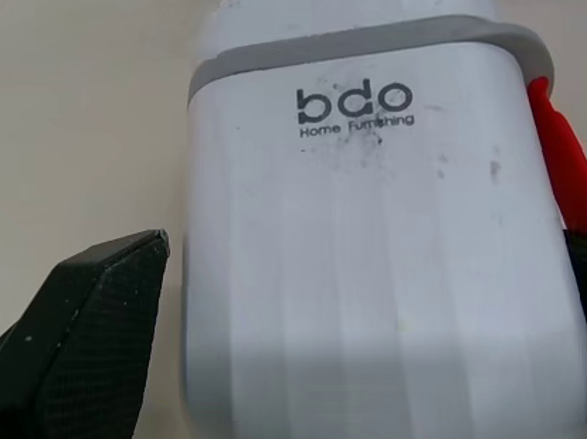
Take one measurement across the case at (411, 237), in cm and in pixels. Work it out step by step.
Physical size ≈ 5.7 cm
Opposite edges: (184, 268), (562, 217)
Size in pixels = sqrt((562 - 184)^2 + (268 - 217)^2) = 381 px
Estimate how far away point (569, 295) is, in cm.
7.5
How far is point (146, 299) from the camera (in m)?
0.092
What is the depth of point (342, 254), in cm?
7.7
